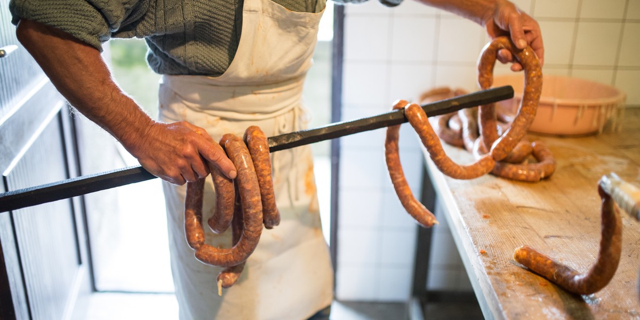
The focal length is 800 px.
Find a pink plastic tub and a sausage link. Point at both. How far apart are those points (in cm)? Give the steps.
Pink plastic tub: at (567, 104), depth ≈ 182.0 cm
Sausage link: at (247, 211), depth ≈ 129.6 cm
Gap across the image ≈ 71.4 cm
Depth gap = 182.0 − 129.6 = 52.4 cm
Total distance = √(gap across the image² + depth gap²) = √(71.4² + 52.4²) = 88.6 cm
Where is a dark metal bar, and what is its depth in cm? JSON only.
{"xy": [386, 118], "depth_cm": 141.4}
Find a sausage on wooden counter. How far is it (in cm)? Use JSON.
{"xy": [596, 269], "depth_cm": 115.8}
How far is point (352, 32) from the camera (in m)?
2.099
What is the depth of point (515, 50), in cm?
152.8
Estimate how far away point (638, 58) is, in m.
2.084
